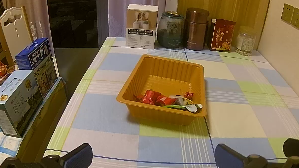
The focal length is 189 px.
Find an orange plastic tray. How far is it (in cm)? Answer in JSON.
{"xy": [139, 71], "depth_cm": 57.0}
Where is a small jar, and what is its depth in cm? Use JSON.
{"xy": [246, 41], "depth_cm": 83.2}
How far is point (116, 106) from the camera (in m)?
0.512
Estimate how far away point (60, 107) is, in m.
1.114
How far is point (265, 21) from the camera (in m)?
0.853
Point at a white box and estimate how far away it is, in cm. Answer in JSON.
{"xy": [141, 27], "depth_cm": 77.4}
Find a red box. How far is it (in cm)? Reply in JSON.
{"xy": [222, 36], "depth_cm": 82.8}
